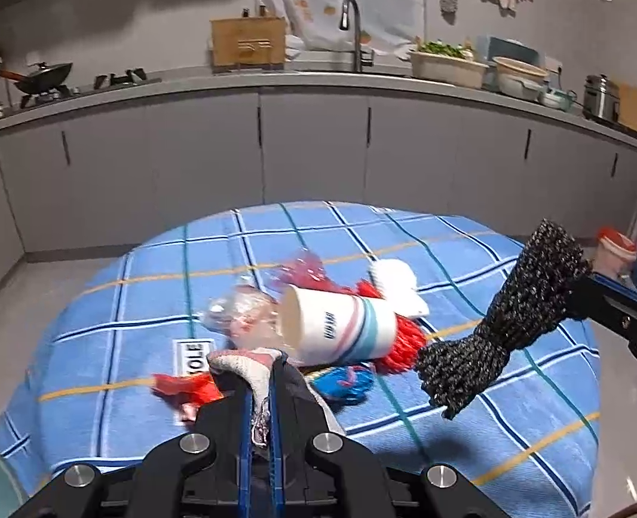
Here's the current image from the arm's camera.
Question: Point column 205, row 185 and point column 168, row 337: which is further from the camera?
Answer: point column 205, row 185

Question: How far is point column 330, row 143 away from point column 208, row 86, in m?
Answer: roughly 0.53 m

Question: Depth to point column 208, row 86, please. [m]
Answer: roughly 1.25 m

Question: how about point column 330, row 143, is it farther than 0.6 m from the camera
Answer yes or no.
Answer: yes

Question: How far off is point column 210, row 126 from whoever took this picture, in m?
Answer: roughly 1.34 m

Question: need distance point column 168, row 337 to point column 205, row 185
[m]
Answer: roughly 1.25 m

